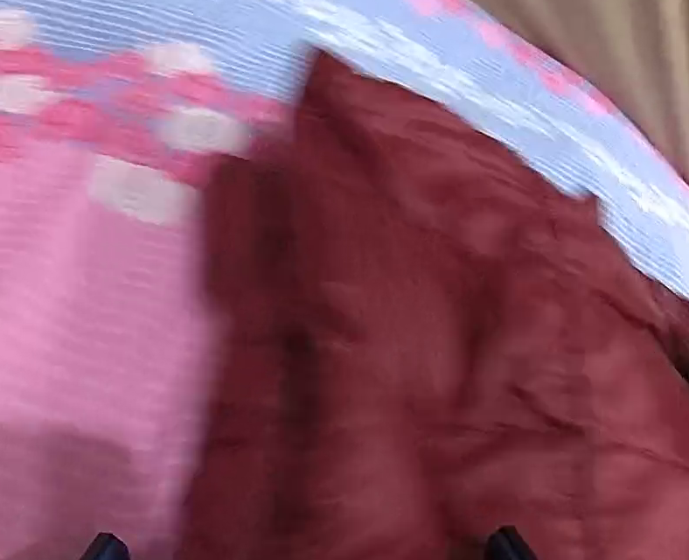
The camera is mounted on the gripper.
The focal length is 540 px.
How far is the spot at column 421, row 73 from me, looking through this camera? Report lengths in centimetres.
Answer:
~39.2 centimetres
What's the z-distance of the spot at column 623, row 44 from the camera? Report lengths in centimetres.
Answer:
~47.2 centimetres
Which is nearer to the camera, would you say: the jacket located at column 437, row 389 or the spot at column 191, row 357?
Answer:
The jacket located at column 437, row 389
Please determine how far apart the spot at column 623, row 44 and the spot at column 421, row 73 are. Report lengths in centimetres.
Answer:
~26.2 centimetres
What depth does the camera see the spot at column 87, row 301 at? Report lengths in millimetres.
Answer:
~158 millimetres
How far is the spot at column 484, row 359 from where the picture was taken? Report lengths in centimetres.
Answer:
~15.1 centimetres
